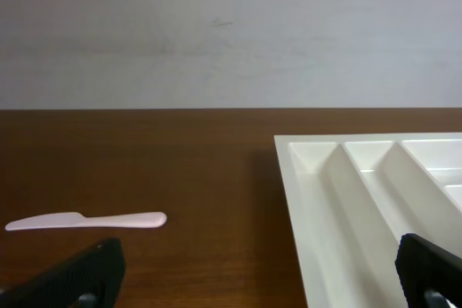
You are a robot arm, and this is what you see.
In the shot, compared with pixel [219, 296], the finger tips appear higher.
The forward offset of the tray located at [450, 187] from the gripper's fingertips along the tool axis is 20.8cm.
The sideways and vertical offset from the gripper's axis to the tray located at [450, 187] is 21.8cm right and 11.4cm down.
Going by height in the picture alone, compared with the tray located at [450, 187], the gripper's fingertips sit lower.
